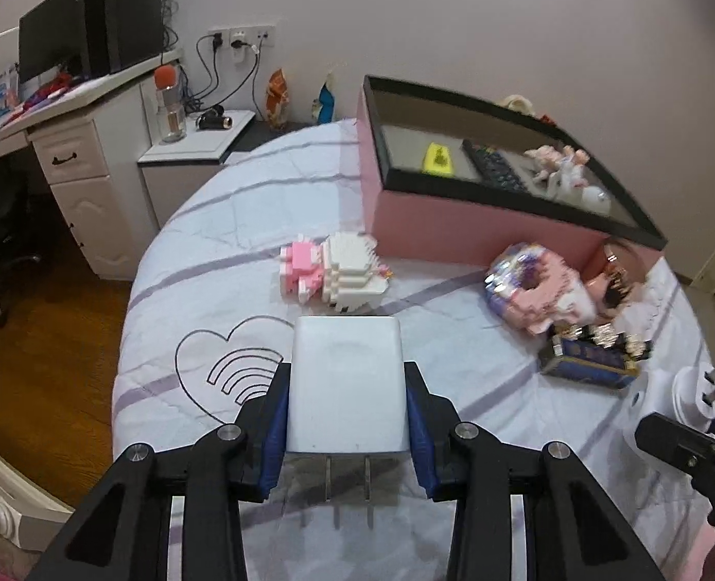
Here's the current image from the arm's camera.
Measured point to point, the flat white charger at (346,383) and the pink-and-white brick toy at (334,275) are 6.3 centimeters apart.
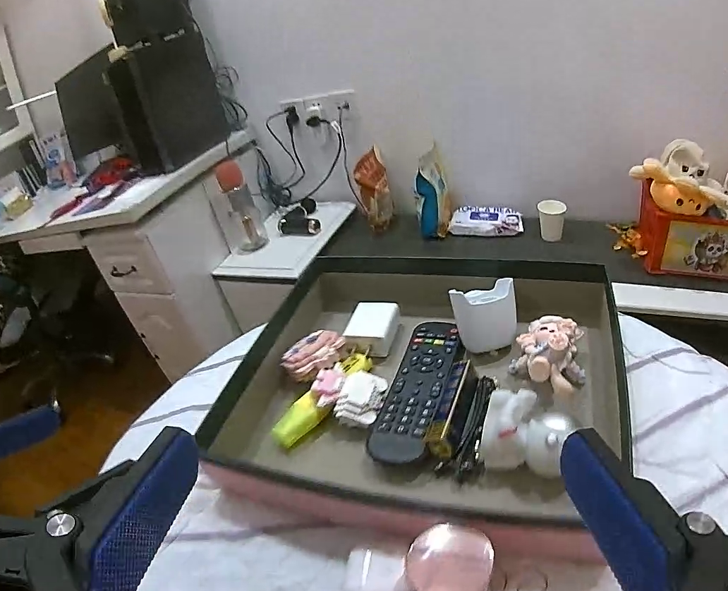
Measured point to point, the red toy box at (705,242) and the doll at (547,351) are 79.8 centimeters apart.
